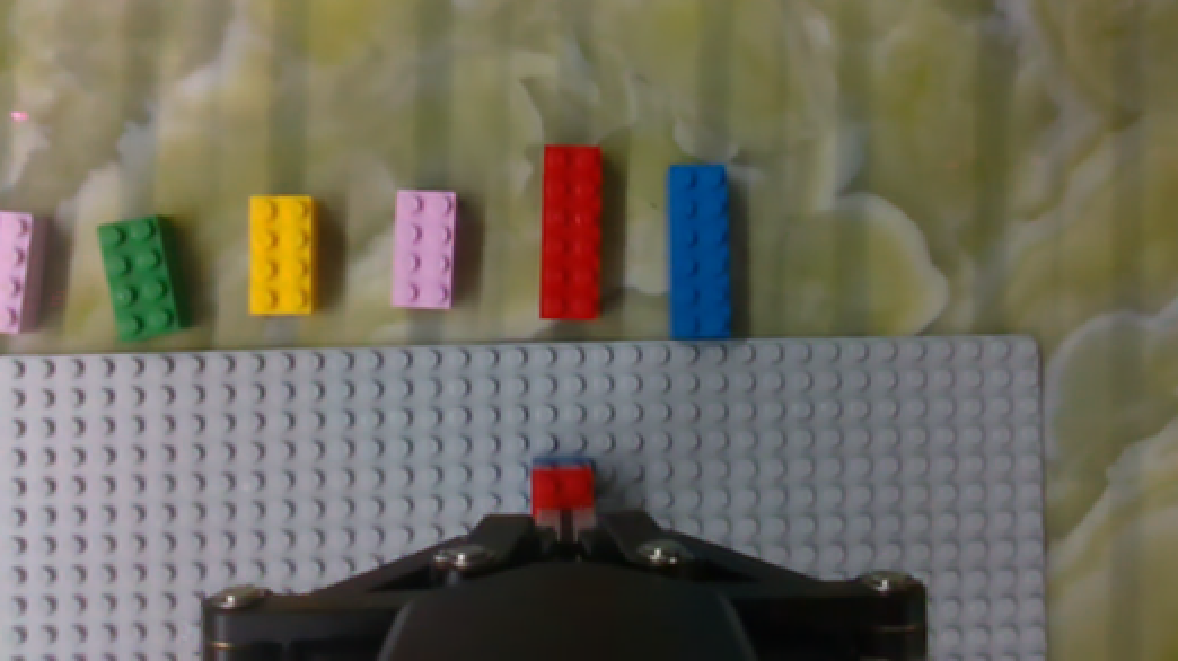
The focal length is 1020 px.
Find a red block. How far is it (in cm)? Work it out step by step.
Position in the image: (572, 161)
Opposite edges: (569, 319), (573, 148)
Size in pixels = sqrt((573 - 569)^2 + (319 - 148)^2) = 171 px
Real size ≈ 4.5 cm
Depth = focal length * real size / size in pixels = 1020 * 4.5 / 171 = 26.8 cm
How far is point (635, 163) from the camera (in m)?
0.281
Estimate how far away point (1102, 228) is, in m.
0.286
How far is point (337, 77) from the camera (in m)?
0.278
